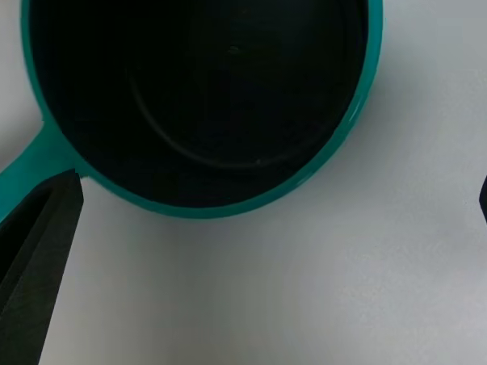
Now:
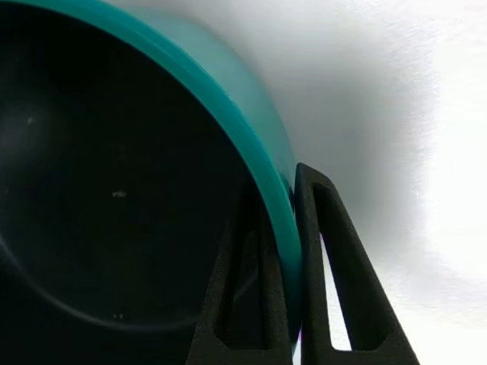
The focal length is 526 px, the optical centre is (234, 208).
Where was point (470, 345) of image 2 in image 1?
out of view
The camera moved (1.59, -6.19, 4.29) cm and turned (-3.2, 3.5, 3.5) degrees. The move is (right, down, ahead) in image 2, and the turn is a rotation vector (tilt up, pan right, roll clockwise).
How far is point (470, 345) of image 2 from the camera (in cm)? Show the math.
Same point in image 1: out of view, so can't triangulate
Depth ≈ 16.7 cm
